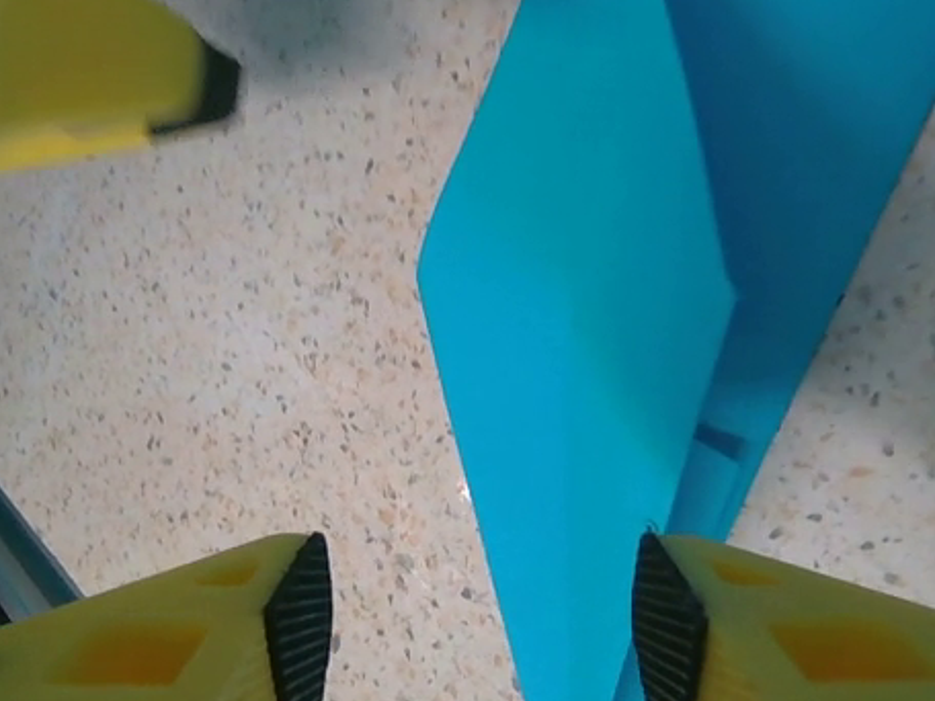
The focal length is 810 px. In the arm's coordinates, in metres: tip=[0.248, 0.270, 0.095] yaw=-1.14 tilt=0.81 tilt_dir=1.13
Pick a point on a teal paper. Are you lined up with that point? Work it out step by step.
Teal paper: pixel (620, 406)
Spot straight below the gripper: (711, 490)
Offset right in the picture ~ -0.018 m
Offset up in the picture ~ 0.017 m
Picture right, in the arm's axes = (cos(yaw), sin(yaw)) = (cos(-1.14), sin(-1.14)) = (0.418, -0.909)
Picture up, in the arm's axes = (-sin(yaw), cos(yaw)) = (0.909, 0.418)
Move = offset right * picture right + offset up * picture up = -0.018 * (0.418, -0.909) + 0.017 * (0.909, 0.418) = (0.008, 0.023) m
New position = tip + move = (0.248, 0.270) + (0.008, 0.023) = (0.256, 0.293) m
Length of the move = sqrt(0.008**2 + 0.023**2) = 0.024 m
Lined up (within 0.02 m)? 0.024 >= 0.02, so no
